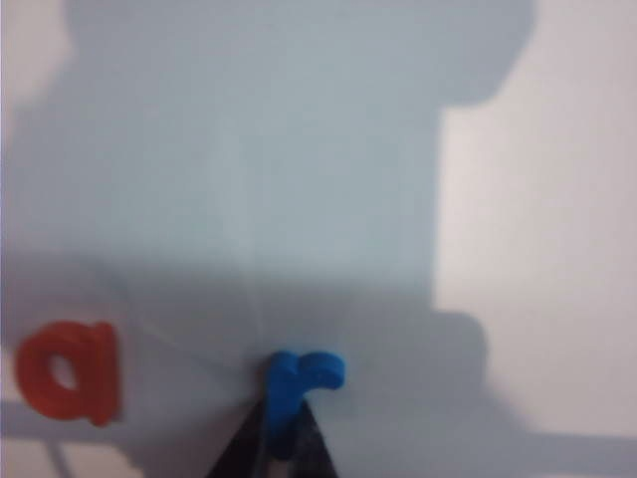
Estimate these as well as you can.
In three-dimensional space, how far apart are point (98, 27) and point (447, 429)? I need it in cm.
10.8 cm
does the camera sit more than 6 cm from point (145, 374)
yes
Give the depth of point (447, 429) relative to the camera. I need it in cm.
10.1 cm
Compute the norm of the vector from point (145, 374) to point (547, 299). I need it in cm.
8.8 cm
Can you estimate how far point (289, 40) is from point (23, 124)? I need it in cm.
5.5 cm
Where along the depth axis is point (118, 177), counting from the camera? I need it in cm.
9.1 cm
